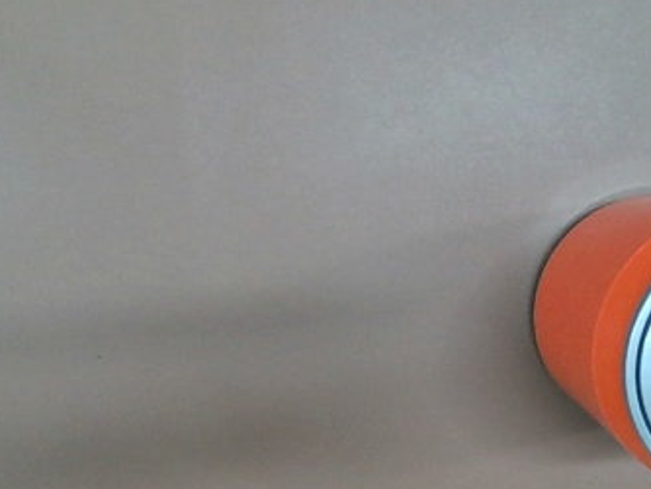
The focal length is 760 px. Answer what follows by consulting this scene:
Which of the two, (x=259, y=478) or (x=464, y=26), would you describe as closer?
(x=464, y=26)

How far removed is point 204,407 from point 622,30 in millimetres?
447

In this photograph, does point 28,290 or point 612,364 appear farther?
point 28,290

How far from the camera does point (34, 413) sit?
647 mm

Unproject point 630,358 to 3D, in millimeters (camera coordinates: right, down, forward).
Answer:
(169, 63, 408)

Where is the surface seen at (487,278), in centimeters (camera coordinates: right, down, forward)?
(13.1, 2.8, 60.8)

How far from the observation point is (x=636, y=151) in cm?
59.1

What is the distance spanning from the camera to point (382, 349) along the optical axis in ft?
2.033

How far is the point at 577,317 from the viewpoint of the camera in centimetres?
48.9

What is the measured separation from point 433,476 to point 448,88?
0.317 meters

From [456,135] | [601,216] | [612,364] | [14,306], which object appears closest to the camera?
[612,364]

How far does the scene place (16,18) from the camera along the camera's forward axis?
617 mm

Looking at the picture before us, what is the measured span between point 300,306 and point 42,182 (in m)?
0.230

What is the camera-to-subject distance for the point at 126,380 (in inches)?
25.12

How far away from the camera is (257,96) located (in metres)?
0.609

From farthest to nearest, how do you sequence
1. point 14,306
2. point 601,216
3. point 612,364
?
1. point 14,306
2. point 601,216
3. point 612,364

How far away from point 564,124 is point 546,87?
3.1 centimetres

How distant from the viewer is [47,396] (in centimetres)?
64.4

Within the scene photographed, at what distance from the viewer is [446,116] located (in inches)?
23.60

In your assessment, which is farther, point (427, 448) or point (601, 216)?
point (427, 448)

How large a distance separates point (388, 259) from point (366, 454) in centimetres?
16.8

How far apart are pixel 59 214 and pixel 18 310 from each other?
0.294 feet

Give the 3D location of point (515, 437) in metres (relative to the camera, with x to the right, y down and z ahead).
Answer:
(0.160, 0.162, 0.618)
